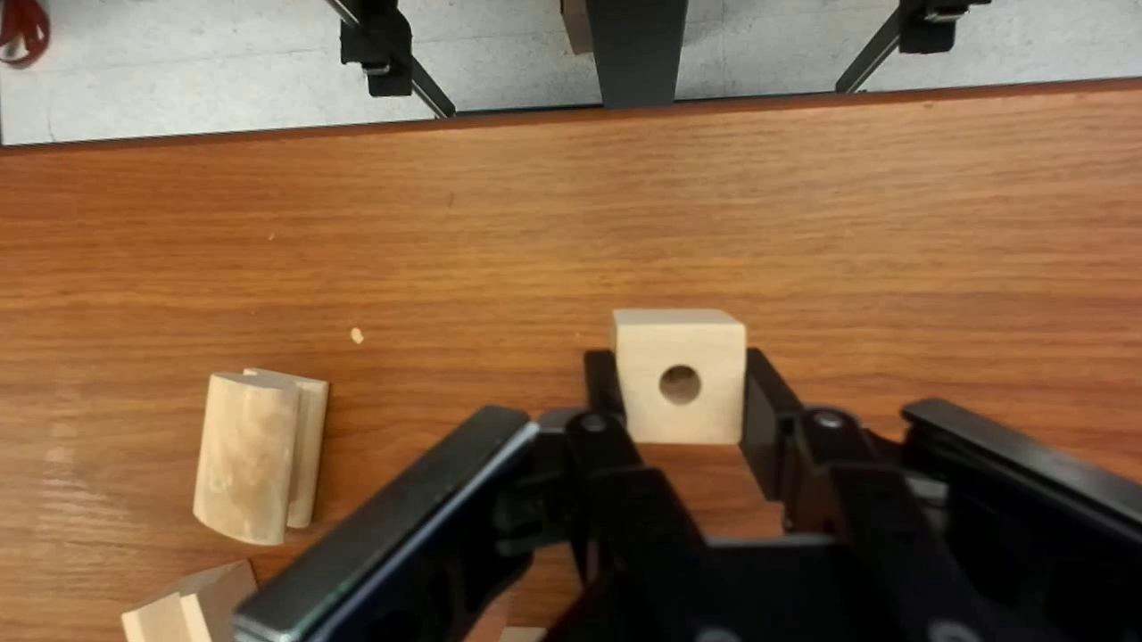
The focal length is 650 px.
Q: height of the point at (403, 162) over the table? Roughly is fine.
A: roughly 0 mm
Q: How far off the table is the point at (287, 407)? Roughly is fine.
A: roughly 29 mm
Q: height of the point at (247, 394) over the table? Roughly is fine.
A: roughly 34 mm
